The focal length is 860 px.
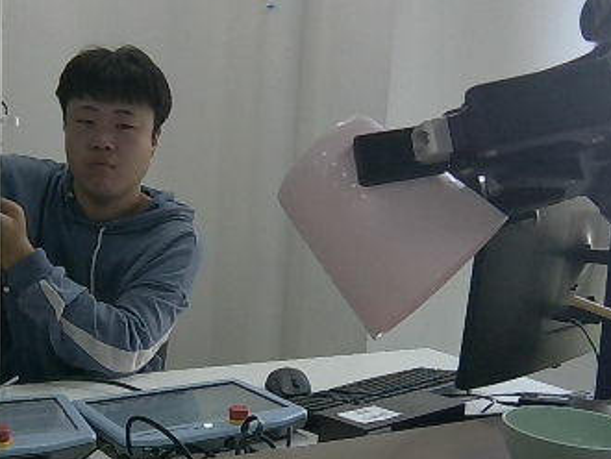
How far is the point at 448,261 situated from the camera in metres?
0.376

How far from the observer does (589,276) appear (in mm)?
1281

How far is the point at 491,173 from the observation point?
38.9 centimetres

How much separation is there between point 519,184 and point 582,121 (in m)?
0.042

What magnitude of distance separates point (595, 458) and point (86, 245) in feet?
3.459

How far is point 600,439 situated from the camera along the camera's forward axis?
2.875 ft

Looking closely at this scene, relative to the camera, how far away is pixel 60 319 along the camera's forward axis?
1.320m

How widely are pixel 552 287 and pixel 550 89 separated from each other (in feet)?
2.885

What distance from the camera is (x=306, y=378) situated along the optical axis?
4.837 feet

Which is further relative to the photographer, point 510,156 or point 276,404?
point 276,404

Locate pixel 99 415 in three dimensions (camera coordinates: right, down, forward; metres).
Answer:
(-0.287, 0.259, 1.165)

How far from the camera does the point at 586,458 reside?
78.4 cm

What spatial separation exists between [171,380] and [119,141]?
43.3cm

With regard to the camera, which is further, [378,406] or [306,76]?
[306,76]

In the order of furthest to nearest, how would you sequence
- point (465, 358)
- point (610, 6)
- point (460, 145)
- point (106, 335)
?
point (106, 335)
point (465, 358)
point (610, 6)
point (460, 145)

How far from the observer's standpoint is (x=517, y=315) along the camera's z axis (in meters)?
1.134

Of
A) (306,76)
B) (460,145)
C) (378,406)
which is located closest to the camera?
(460,145)

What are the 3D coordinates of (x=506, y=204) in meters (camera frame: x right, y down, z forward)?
(0.091, -0.011, 0.405)

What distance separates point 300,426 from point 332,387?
26.5 cm

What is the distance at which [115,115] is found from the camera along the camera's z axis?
59.65 inches

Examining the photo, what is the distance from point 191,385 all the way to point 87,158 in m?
0.468

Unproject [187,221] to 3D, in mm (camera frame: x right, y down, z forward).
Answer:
(-223, -16, 1628)

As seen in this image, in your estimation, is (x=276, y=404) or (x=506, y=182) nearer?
(x=506, y=182)
